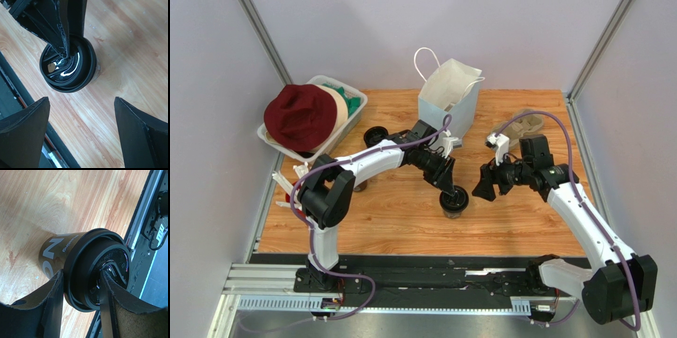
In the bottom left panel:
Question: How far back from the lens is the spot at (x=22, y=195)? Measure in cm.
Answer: Its depth is about 18.8 centimeters.

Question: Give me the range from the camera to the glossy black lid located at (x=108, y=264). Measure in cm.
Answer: I'd say 14.4 centimeters.

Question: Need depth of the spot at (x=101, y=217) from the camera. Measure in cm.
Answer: The camera is 28.4 centimeters from the spot at (x=101, y=217).

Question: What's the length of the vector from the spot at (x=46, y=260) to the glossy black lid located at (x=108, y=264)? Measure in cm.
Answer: approx 8.2 centimeters

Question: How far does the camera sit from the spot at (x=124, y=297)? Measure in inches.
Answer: Around 3.2 inches.

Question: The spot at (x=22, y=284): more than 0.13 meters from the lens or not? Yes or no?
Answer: yes

